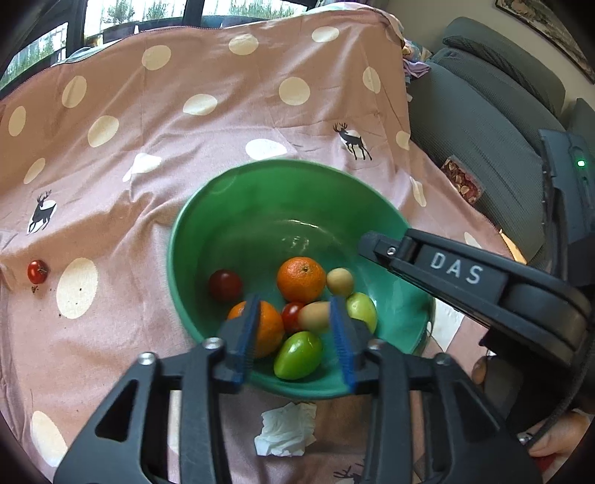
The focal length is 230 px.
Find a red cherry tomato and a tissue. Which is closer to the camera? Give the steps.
Red cherry tomato: pixel (224, 283), depth ≈ 18.3 cm
Tissue: pixel (288, 427), depth ≈ 12.9 cm
Compare the depths: 12.9 < 18.3
Answer: tissue
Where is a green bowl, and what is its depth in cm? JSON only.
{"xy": [263, 214], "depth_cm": 24.2}
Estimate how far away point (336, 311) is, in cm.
10.7
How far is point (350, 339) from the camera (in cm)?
8.5
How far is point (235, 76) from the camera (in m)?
0.370
